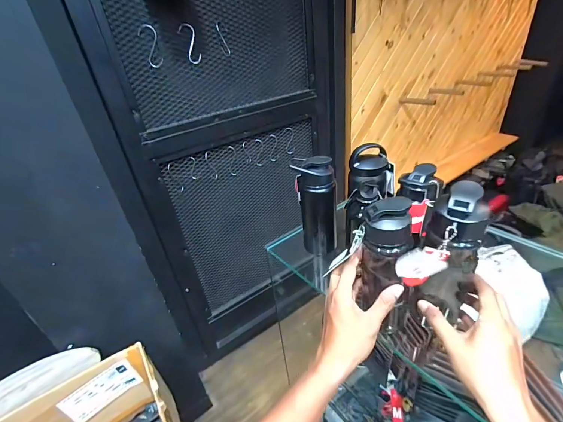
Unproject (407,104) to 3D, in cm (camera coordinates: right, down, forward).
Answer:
(71.7, -60.6, 166.1)

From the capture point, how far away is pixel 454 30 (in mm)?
1690

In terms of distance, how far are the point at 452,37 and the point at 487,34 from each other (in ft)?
1.362

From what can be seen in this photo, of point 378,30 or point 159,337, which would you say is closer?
point 159,337

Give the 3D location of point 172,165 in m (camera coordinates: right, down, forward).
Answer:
(-0.397, -0.164, 1.059)

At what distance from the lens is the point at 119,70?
2.822ft

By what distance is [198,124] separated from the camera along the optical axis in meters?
1.063

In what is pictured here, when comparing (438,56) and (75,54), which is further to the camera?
(438,56)

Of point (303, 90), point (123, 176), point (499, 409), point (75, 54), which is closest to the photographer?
point (499, 409)

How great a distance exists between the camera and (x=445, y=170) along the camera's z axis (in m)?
2.103

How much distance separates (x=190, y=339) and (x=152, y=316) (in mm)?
521

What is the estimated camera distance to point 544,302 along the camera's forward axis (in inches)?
55.61

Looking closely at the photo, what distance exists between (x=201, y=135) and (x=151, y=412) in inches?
38.85

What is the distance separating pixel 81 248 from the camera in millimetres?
842

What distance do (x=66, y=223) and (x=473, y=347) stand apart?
37.32 inches

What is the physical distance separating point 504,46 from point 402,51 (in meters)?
1.171

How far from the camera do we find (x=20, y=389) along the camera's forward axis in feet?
2.771

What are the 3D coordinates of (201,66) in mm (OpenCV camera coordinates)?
(-278, -503, 1008)

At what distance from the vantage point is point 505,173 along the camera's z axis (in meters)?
2.356

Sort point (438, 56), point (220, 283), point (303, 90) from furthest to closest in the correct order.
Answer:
point (438, 56) > point (220, 283) > point (303, 90)

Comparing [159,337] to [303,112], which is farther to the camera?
[303,112]

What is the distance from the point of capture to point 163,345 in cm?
107.4

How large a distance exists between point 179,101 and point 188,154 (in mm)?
185
